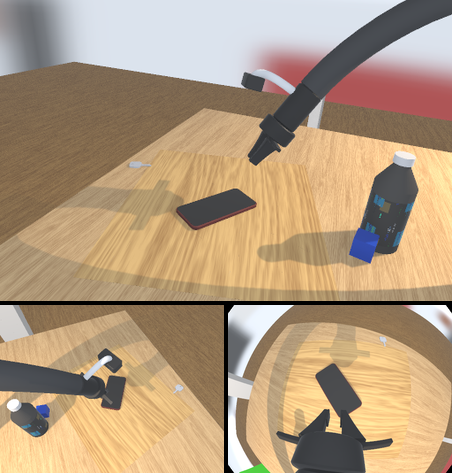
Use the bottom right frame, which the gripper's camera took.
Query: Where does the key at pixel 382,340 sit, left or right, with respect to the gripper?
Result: right
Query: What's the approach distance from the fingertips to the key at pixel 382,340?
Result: 20 centimeters
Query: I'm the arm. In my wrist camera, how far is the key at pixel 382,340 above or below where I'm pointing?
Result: 15 centimeters up
